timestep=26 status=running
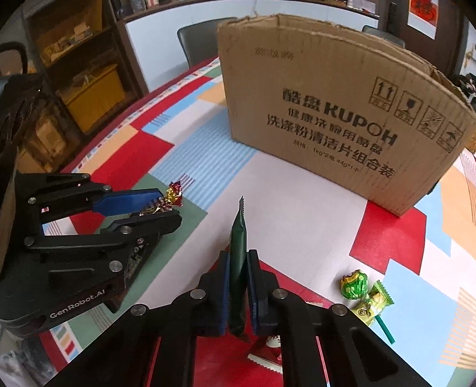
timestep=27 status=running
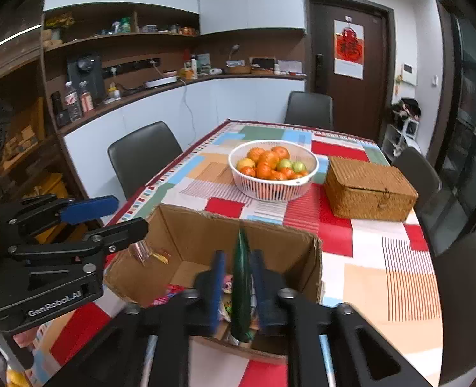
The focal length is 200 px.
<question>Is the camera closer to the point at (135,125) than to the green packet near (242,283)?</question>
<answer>no</answer>
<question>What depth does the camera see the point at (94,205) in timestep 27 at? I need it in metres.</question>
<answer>0.14 m</answer>
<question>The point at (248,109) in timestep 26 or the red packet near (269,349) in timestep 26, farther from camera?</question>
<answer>the point at (248,109) in timestep 26</answer>
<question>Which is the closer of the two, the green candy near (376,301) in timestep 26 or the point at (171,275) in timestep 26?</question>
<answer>the green candy near (376,301) in timestep 26</answer>
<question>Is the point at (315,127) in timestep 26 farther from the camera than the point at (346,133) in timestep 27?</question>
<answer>no</answer>
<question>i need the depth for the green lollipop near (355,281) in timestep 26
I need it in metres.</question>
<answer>0.13 m</answer>
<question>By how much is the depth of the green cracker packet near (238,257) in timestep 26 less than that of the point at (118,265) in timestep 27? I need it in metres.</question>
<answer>0.09 m</answer>
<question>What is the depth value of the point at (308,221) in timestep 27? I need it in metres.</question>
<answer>0.44 m</answer>
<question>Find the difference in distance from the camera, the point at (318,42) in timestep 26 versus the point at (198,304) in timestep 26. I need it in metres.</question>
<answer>0.03 m</answer>
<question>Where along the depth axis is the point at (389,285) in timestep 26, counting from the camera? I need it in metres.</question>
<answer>0.13 m</answer>
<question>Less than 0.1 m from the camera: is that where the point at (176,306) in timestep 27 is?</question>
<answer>yes</answer>
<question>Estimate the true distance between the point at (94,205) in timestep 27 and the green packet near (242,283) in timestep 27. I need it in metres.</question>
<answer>0.14 m</answer>
